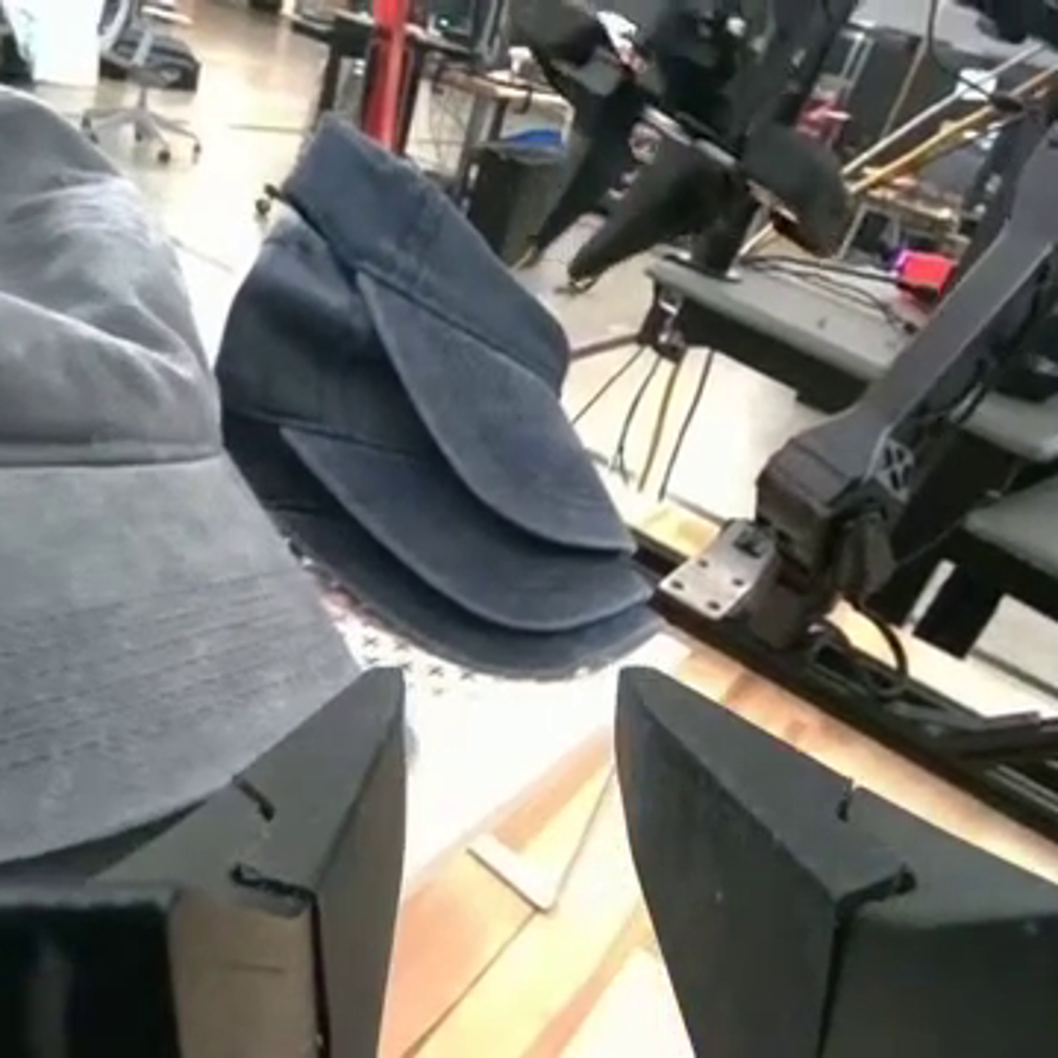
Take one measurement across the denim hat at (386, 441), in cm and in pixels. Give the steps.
Physical size ≈ 16.7 cm
Endpoints: (241, 290), (566, 627)
Size in pixels = √((566 − 241)² + (627 − 290)²) = 468 px
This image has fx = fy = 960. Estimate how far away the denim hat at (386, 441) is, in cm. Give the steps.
Distance from the camera = focal length × physical size ÷ size in pixels = 960 × 16.7 ÷ 468 = 34.3 cm
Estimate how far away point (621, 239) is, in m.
0.436
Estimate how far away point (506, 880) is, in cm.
46.8
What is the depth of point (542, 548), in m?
0.341
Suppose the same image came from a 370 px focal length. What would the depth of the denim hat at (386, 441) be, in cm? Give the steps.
Distance from the camera = focal length × physical size ÷ size in pixels = 370 × 16.7 ÷ 468 = 13.2 cm
